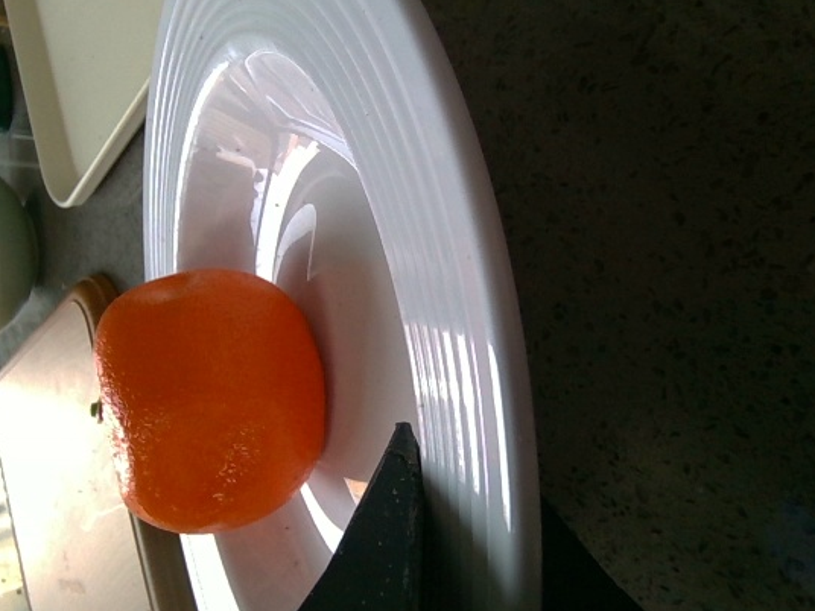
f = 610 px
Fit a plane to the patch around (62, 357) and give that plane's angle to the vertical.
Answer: About 86°.
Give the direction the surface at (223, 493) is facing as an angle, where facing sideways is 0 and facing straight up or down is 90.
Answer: About 22°.
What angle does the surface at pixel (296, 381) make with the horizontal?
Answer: About 89°.
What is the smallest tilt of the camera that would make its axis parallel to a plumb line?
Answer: About 45°.
